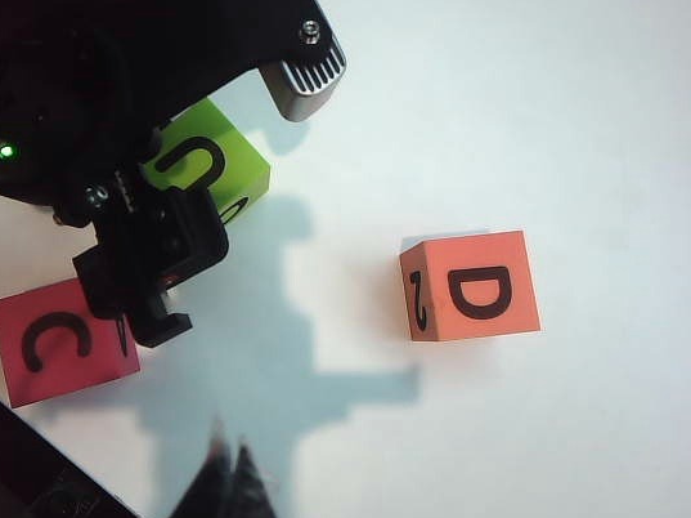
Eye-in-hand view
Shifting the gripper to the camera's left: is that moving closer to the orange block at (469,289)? No.
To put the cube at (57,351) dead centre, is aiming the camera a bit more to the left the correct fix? Yes.
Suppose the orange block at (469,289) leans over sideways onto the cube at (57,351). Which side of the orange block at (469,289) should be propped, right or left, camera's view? Left.
